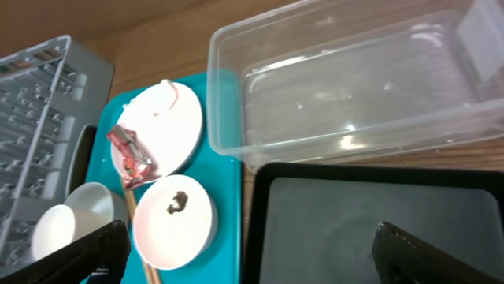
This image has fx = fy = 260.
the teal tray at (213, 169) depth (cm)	40
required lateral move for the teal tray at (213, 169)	left
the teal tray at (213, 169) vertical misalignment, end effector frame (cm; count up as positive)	-14
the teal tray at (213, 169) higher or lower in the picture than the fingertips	higher
